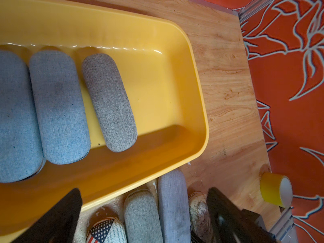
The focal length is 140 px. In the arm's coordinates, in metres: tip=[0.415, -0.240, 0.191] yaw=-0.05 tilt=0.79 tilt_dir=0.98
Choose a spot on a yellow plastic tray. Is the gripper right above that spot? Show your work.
Yellow plastic tray: pixel (201, 118)
Where the gripper would land: (99, 165)
Error right in the image ≈ 0.185 m
Error up in the image ≈ 0.082 m
Image right, in the arm's axes = (cos(yaw), sin(yaw)) = (cos(-0.05), sin(-0.05)) = (0.999, -0.050)
Image up, in the arm's axes = (-sin(yaw), cos(yaw)) = (0.050, 0.999)
Move = error right × image right + error up × image up = 0.185 × (0.999, -0.050) + 0.082 × (0.050, 0.999) = (0.189, 0.073) m
Target = tip + move = (0.415, -0.240) + (0.189, 0.073) = (0.604, -0.167) m
Distance to move = √(0.189² + 0.073²) = 0.203 m
Lined up (within 0.02 m)? 0.203 ≥ 0.02, so no
